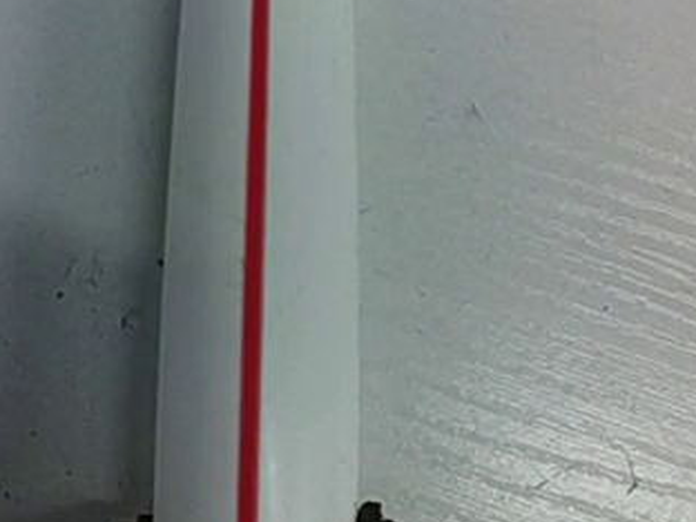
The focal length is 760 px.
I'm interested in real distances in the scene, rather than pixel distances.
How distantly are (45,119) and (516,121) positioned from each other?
0.247ft

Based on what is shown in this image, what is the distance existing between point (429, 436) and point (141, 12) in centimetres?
8.1

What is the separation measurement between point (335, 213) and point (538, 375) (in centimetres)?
3.8

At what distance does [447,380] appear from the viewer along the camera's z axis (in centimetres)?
10.8

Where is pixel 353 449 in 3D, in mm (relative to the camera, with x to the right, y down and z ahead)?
(1, 24, 96)

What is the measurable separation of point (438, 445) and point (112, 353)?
4.8cm

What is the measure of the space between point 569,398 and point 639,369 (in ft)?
0.040

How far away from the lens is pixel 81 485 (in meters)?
0.102

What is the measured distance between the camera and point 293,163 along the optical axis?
10.0 centimetres

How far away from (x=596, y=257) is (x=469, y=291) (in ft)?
0.069

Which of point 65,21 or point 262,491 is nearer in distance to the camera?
point 262,491

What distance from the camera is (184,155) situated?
103mm

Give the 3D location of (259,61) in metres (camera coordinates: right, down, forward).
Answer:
(-0.012, -0.027, 0.101)

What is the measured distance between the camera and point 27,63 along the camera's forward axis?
0.378 feet

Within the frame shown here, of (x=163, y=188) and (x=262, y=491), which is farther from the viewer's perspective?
(x=163, y=188)

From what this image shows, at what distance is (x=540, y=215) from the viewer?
0.114m

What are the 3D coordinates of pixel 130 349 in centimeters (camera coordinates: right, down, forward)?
(-3.1, 1.3, 10.7)

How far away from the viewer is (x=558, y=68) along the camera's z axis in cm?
11.9

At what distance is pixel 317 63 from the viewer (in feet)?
0.348

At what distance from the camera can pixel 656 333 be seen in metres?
0.111

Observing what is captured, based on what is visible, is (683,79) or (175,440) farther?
(683,79)
